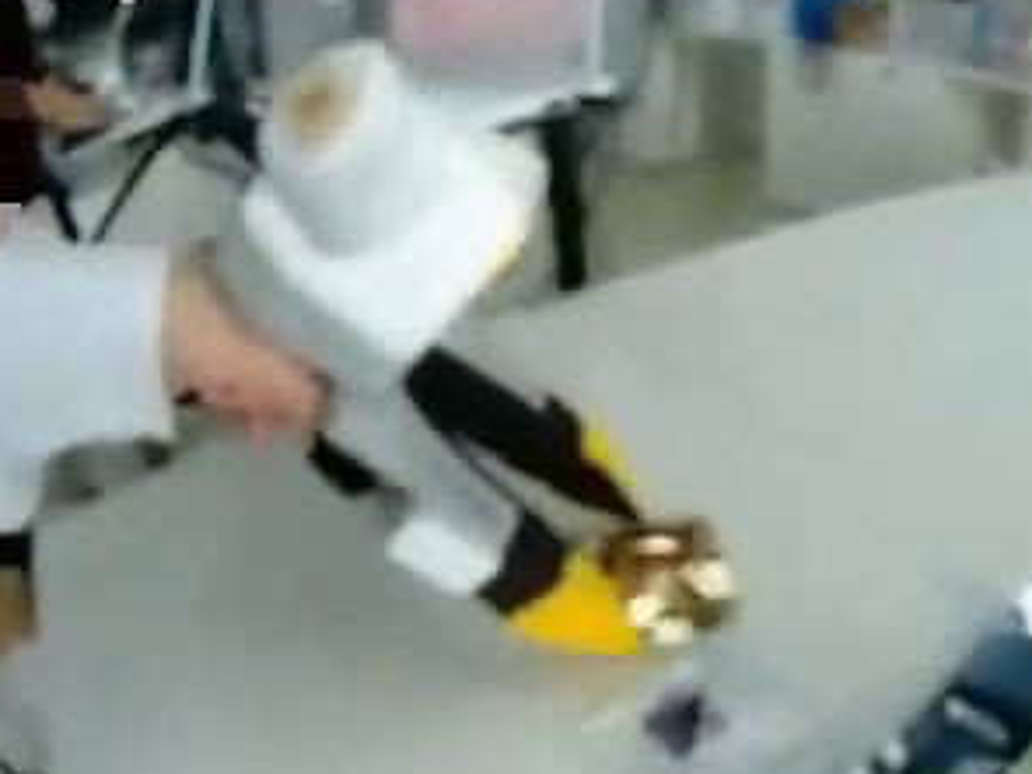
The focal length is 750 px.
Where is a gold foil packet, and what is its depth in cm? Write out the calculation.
Pixel: (669, 572)
Edges: (647, 524), (691, 635)
Size in the image = sqrt((691 - 647)**2 + (635 - 524)**2) = 119 px
Real size ~ 4.7 cm
Distance from the camera = focal length * real size / size in the image = 750 * 4.7 / 119 = 29.6 cm
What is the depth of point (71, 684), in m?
0.246
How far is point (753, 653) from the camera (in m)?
0.255
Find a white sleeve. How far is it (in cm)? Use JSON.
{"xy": [57, 337], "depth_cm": 16.4}
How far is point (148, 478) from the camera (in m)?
0.366
